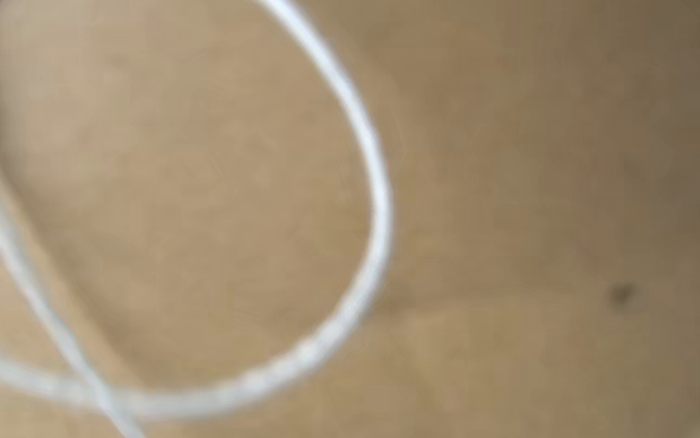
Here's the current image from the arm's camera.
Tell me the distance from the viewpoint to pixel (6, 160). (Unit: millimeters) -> Approx. 63 mm
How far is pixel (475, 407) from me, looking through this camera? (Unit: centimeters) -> Approx. 7.7 cm
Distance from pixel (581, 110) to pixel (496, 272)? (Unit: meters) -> Approx. 0.020 m
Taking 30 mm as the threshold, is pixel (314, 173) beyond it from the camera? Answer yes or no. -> Yes
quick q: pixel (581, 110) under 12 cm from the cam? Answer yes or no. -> Yes
